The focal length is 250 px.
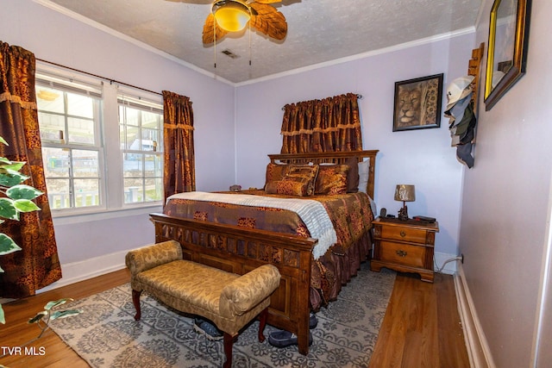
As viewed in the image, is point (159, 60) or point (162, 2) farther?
point (159, 60)

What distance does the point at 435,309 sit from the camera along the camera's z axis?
2082 mm

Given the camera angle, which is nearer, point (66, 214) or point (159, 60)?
point (66, 214)

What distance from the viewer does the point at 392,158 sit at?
10.5ft

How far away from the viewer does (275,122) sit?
4102 millimetres

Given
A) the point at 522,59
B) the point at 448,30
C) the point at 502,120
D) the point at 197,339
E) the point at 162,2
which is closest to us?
the point at 522,59

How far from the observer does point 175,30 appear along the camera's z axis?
110 inches

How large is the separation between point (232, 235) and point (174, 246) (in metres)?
0.60

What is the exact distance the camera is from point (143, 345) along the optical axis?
5.50 feet

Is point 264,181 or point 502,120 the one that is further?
point 264,181

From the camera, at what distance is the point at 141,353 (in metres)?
1.60

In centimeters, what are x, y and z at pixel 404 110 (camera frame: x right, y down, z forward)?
(159, -91, 306)

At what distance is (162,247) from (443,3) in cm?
335

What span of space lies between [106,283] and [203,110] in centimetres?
262

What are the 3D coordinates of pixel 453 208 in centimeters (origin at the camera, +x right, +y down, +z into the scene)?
(204, 28, 285)

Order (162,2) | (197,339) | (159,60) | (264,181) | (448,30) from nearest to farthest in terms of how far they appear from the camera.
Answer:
(197,339) < (162,2) < (448,30) < (159,60) < (264,181)

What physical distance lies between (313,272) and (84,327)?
176 centimetres

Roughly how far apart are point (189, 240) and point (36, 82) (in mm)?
2085

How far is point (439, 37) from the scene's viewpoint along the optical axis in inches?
112

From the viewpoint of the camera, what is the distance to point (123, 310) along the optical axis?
208 centimetres

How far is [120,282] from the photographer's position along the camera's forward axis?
2.62 meters

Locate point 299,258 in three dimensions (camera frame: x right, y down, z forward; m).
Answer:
(0.15, 0.48, 1.59)

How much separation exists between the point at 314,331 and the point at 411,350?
0.64 meters
